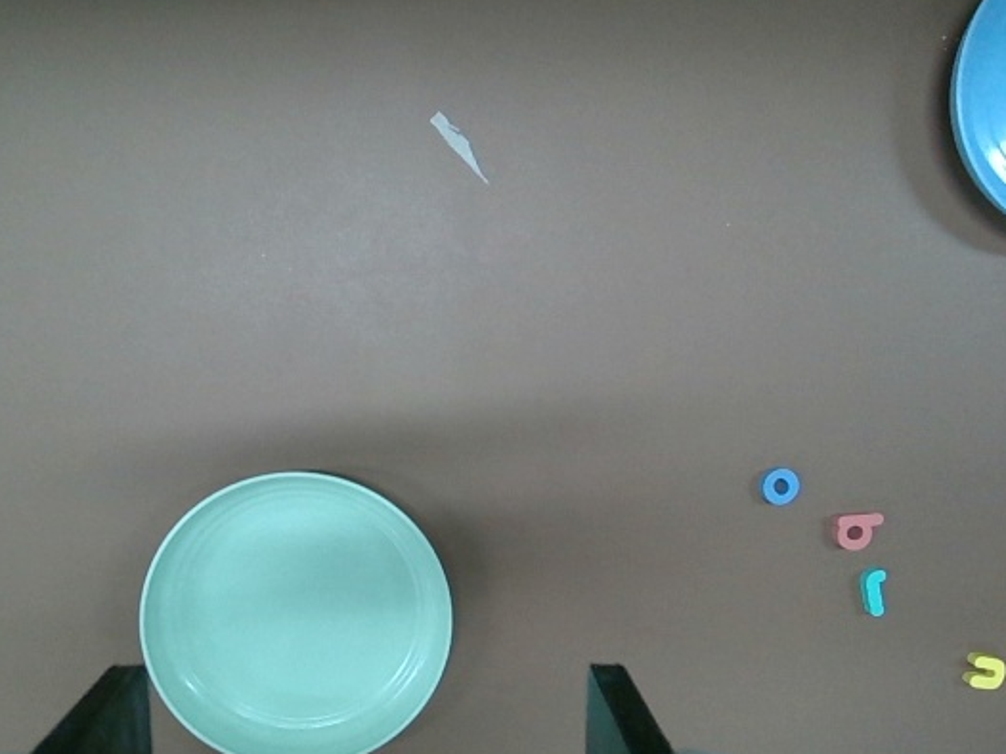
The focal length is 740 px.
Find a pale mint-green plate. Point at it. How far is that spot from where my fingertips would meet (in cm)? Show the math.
Where the fingertips would meet: pixel (370, 681), depth ≈ 16.4 cm
Pale mint-green plate: pixel (299, 617), depth ≈ 49.3 cm
Ahead = object depth − fingertip depth = 49.3 − 16.4 = 32.9 cm
Right of the fingertips ≈ -6.8 cm
Down from the fingertips ≈ 8.2 cm
Total distance = √(ahead² + right² + down²) = √(32.9² + (-6.8)² + 8.2²) = 34.6 cm
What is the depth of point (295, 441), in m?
0.486
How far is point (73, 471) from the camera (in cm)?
48.2
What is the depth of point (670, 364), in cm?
49.2
